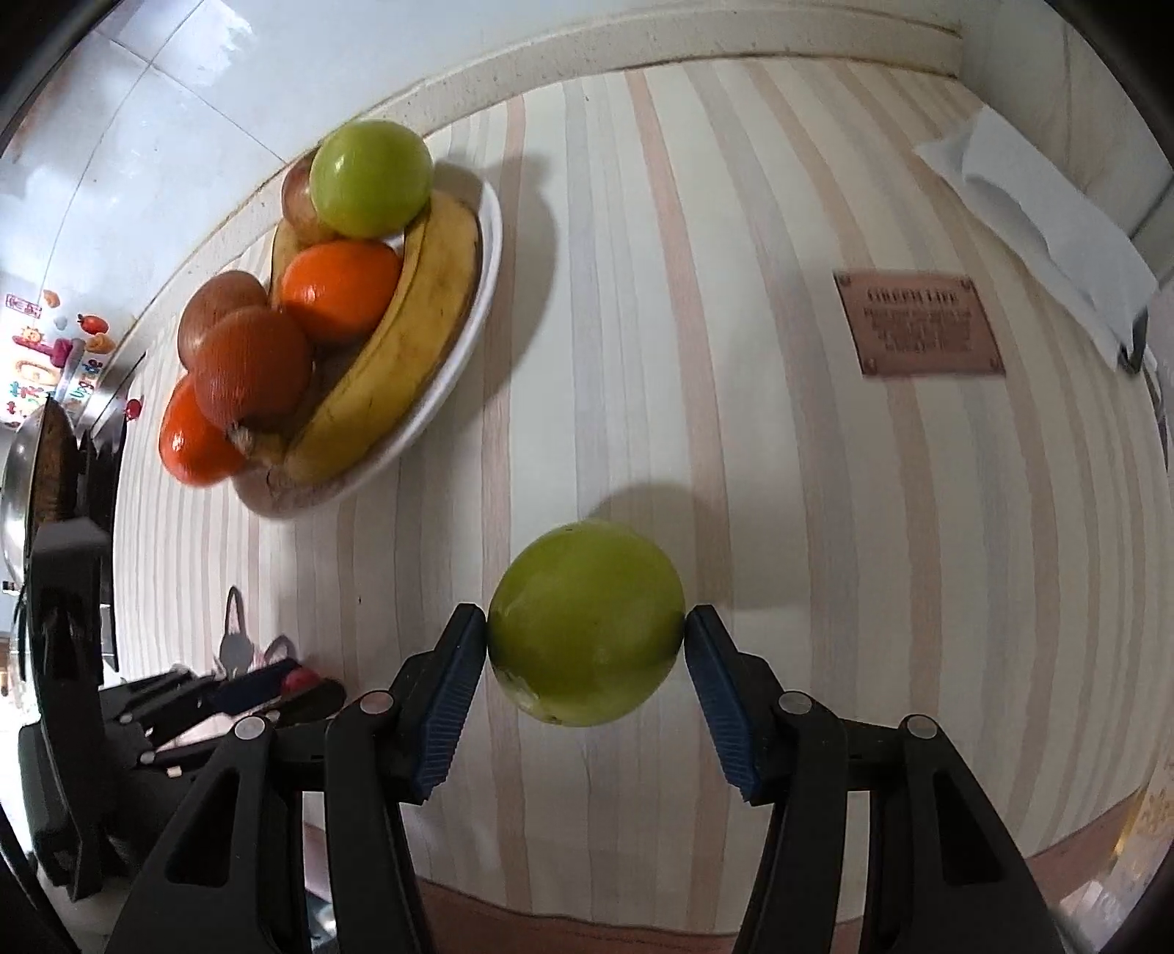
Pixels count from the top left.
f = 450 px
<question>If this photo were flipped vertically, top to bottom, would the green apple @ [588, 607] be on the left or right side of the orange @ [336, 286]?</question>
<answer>Right.</answer>
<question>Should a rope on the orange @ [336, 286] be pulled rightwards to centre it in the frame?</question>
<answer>Yes.</answer>
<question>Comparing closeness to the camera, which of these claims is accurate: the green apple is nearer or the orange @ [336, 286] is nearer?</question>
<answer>The green apple is nearer.</answer>
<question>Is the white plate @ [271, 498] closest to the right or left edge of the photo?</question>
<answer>Left.</answer>
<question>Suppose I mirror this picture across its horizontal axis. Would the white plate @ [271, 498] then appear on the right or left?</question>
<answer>Left.</answer>
